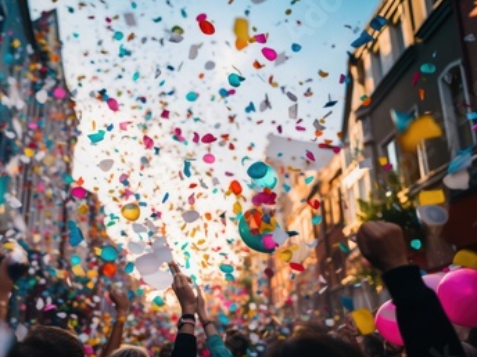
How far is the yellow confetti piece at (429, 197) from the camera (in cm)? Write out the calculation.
Endpoints: (417, 198), (445, 196)
Physical size ≈ 27.1 cm
Apparent size = √((445 − 417)² + (198 − 196)²) = 28 px
Focal length ≈ 530 px
Distance = focal length × physical size ÷ apparent size = 530 × 27.1 ÷ 28 = 513.0 cm
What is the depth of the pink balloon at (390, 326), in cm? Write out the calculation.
Endpoints: (389, 299), (399, 346)
Physical size ≈ 32.1 cm
Apparent size = √((399 − 389)² + (346 − 299)²) = 48 px
Distance = focal length × physical size ÷ apparent size = 530 × 32.1 ÷ 48 = 354.4 cm
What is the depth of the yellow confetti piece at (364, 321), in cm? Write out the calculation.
Endpoints: (358, 308), (370, 334)
Physical size ≈ 20.6 cm
Apparent size = √((370 − 358)² + (334 − 308)²) = 29 px
Distance = focal length × physical size ÷ apparent size = 530 × 20.6 ÷ 29 = 376.5 cm
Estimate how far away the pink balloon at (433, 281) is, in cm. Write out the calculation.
Endpoints: (422, 276), (443, 276)
Physical size ≈ 14.8 cm
Apparent size = 443 − 422 = 21 px
Distance = focal length × physical size ÷ apparent size = 530 × 14.8 ÷ 21 = 373.5 cm
